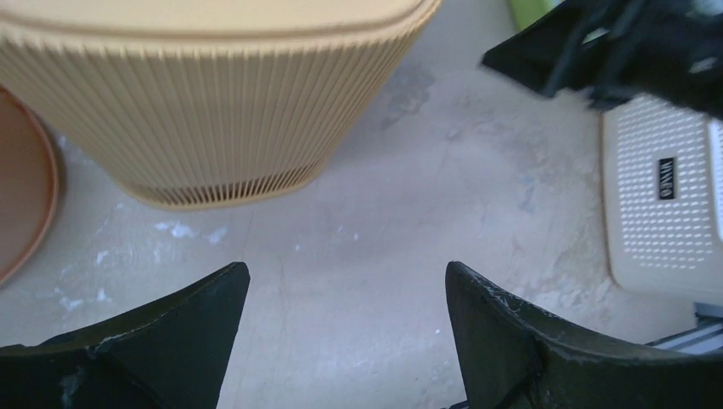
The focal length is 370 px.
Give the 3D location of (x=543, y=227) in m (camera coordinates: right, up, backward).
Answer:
(0.266, -0.028, -0.550)

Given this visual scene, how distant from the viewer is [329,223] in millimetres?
438

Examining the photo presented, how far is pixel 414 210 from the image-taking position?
1.570 ft

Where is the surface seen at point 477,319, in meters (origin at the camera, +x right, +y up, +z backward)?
(0.033, -0.033, -0.108)

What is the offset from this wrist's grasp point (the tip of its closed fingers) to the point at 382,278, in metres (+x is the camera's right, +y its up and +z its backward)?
(0.027, -0.062, -0.307)

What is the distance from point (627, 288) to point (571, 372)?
0.658m

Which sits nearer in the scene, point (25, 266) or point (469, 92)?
point (25, 266)

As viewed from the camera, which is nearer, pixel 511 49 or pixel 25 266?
pixel 511 49

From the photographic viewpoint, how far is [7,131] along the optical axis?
0.319 m

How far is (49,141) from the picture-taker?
336mm

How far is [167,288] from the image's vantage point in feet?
1.227

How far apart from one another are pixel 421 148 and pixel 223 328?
40.6 cm

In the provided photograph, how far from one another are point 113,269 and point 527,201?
1.730ft

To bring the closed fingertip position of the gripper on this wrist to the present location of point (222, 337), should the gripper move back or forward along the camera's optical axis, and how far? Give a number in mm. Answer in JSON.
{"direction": "back", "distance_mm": 28}

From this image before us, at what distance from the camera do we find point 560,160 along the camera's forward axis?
57.3 centimetres

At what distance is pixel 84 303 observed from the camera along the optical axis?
348 millimetres

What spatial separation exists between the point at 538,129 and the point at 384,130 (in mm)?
259

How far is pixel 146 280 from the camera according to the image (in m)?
0.368

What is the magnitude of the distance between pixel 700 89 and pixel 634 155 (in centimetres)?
35.6

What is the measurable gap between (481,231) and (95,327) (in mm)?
483

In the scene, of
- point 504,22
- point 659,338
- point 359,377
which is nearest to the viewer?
point 359,377

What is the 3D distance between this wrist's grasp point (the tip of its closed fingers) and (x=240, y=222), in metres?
0.288

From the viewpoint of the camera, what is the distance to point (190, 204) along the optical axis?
364mm

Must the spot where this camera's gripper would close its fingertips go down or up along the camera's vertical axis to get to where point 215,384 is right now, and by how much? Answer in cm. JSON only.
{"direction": "down", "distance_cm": 3.2}

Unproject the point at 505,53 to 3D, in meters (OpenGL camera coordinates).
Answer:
(0.114, 0.128, -0.300)

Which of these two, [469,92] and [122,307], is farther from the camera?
[469,92]

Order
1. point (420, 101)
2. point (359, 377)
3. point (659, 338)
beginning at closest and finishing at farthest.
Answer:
point (359, 377)
point (420, 101)
point (659, 338)
